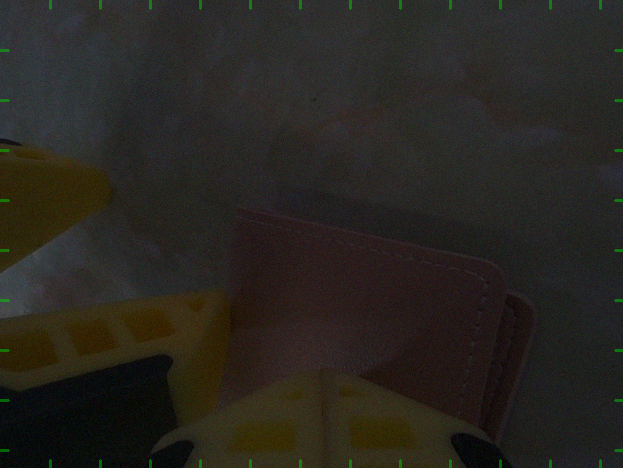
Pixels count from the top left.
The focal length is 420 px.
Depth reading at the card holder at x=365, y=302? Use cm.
approximately 9.7 centimetres
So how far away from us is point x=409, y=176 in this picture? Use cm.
approximately 10.0 centimetres
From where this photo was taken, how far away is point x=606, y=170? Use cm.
approximately 7.7 centimetres
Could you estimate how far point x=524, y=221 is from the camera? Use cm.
approximately 8.5 centimetres
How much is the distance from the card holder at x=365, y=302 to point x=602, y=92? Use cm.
approximately 6.3 centimetres
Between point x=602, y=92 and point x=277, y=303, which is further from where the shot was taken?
point x=277, y=303
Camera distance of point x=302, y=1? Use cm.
approximately 11.7 centimetres
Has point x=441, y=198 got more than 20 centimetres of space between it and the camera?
no
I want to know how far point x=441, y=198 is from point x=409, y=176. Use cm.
approximately 0.9 centimetres
